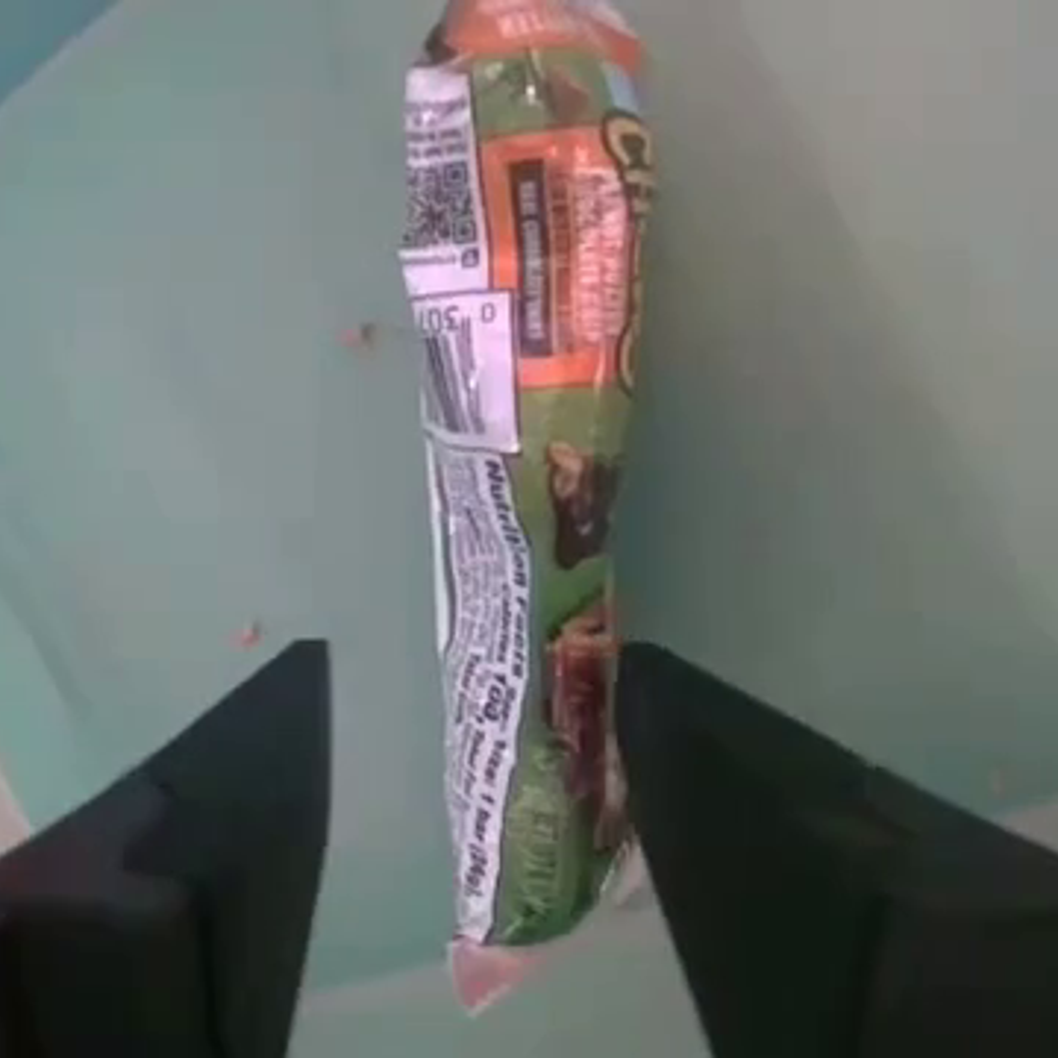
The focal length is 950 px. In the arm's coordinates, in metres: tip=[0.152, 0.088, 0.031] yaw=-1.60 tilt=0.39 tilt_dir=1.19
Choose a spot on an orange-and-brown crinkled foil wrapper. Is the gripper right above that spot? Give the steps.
Orange-and-brown crinkled foil wrapper: at (530, 468)
Spot straight below the gripper: (524, 644)
Error right in the picture: about -0.001 m
Error up in the picture: about 0.022 m
Picture right, in the arm's axes = (cos(yaw), sin(yaw)) = (cos(-1.60), sin(-1.60)) = (-0.029, -1.000)
Picture up, in the arm's axes = (-sin(yaw), cos(yaw)) = (1.000, -0.029)
Move = error right * picture right + error up * picture up = -0.001 * (-0.029, -1.000) + 0.022 * (1.000, -0.029) = (0.022, 0.000) m
Goal = tip + move = (0.152, 0.088) + (0.022, 0.000) = (0.174, 0.088) m
Length of the move = sqrt(0.022^2 + 0.000^2) = 0.022 m
Lined up (within 0.02 m)? 0.022 >= 0.02, so no
